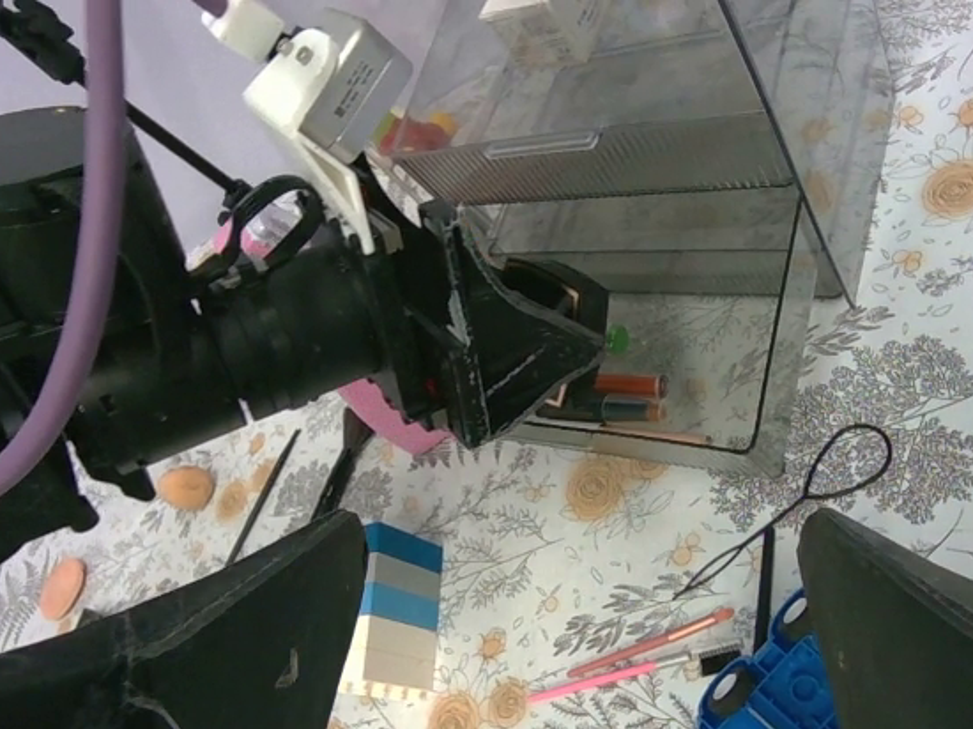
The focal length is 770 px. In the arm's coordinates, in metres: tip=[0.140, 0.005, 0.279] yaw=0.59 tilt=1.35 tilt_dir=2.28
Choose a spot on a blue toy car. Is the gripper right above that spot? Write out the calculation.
Blue toy car: pixel (768, 721)
Spot straight below the gripper: (867, 687)
Gap right in the image ≈ -0.039 m
Gap up in the image ≈ -0.016 m
Image right, in the arm's axes = (cos(yaw), sin(yaw)) = (cos(0.59), sin(0.59)) = (0.831, 0.556)
Image up, in the arm's axes = (-sin(yaw), cos(yaw)) = (-0.556, 0.831)
Move = gap right * image right + gap up * image up = -0.039 * (0.831, 0.556) + (-0.016) * (-0.556, 0.831) = (-0.024, -0.035) m
New position = tip + move = (0.140, 0.005) + (-0.024, -0.035) = (0.116, -0.030) m
Length of the move = sqrt((-0.024)^2 + (-0.035)^2) = 0.042 m
Lined up (within 0.02 m)? 0.042 >= 0.02, so no
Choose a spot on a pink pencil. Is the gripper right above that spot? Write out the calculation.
Pink pencil: pixel (632, 671)
Spot straight below the gripper: (867, 687)
Gap right in the image ≈ -0.124 m
Gap up in the image ≈ 0.017 m
Image right, in the arm's axes = (cos(yaw), sin(yaw)) = (cos(0.59), sin(0.59)) = (0.831, 0.556)
Image up, in the arm's axes = (-sin(yaw), cos(yaw)) = (-0.556, 0.831)
Move = gap right * image right + gap up * image up = -0.124 * (0.831, 0.556) + 0.017 * (-0.556, 0.831) = (-0.112, -0.055) m
New position = tip + move = (0.140, 0.005) + (-0.112, -0.055) = (0.028, -0.050) m
Length of the move = sqrt((-0.112)^2 + (-0.055)^2) = 0.125 m
Lined up (within 0.02 m)? 0.125 >= 0.02, so no
